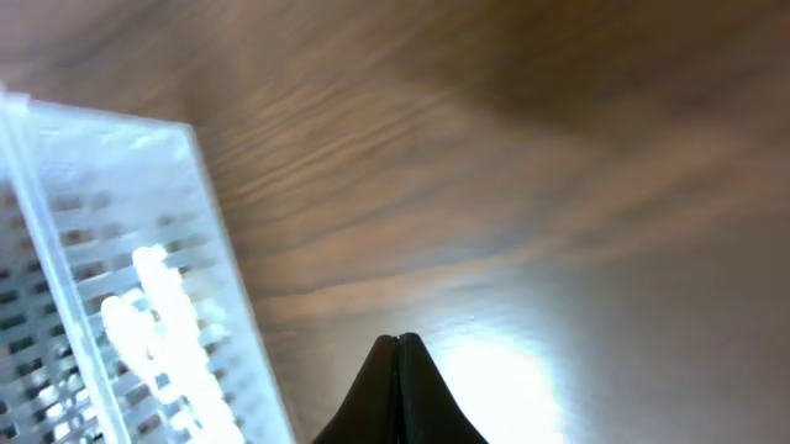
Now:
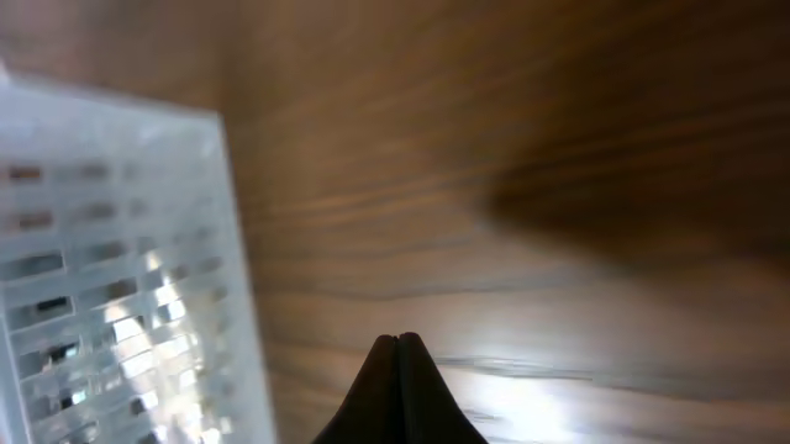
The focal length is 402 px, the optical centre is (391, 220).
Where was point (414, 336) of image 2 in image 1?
on the gripper
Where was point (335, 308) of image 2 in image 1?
[298, 253]
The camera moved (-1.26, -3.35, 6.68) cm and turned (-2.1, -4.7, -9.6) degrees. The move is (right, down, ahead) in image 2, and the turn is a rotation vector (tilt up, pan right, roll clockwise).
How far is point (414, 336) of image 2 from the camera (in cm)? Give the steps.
In image 1: it moves with the camera, so can't triangulate
Estimated depth ≈ 9.0 cm
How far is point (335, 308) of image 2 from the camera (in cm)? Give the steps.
In image 1: (298, 253)
Lens distortion: small
With the camera's turn undone = (298, 253) rotated by (2.1, 4.7, 9.6) degrees = (329, 225)
Disparity in y = 225 − 308 = -83 px
Pixels from centre = 225 − 220 = 5 px
Depth = (focal length × move down − pixels from centre × move ahead) ÷ disparity = (402 × (-3.35) − 5 × 6.68) ÷ (-83) = (-1346.7 − 33.4) ÷ (-83) = -1380.1 ÷ (-83) = 16.6 cm
